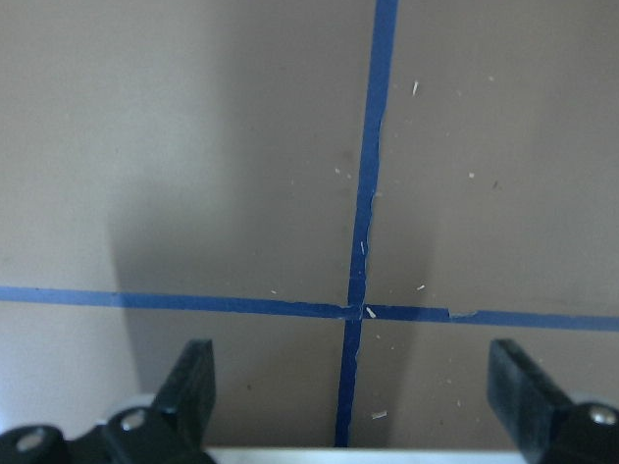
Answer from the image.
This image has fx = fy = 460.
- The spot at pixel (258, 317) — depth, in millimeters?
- approx. 270 millimeters
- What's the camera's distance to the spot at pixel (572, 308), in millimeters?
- approx. 259 millimeters
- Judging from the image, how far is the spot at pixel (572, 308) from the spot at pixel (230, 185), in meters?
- approx. 0.204 meters
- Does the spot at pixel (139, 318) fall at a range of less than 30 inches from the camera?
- yes
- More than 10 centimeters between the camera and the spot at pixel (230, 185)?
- yes
